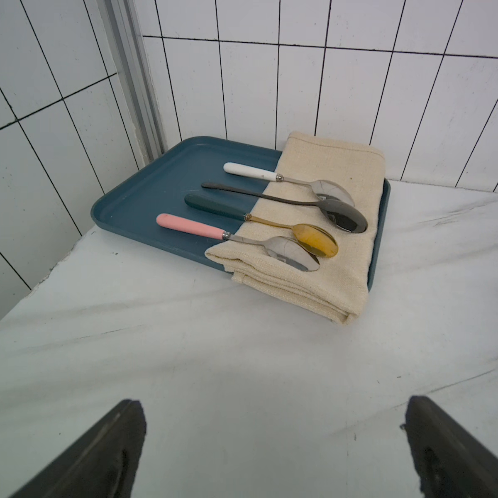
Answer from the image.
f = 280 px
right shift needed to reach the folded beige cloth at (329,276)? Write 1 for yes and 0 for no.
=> 1
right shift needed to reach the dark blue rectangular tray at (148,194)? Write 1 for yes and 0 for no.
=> 0
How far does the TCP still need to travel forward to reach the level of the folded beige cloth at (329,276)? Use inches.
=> 5.6 in
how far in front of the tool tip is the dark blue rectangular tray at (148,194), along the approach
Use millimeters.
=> 277 mm
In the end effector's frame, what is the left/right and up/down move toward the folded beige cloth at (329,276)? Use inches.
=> right 2.2 in, down 1.5 in
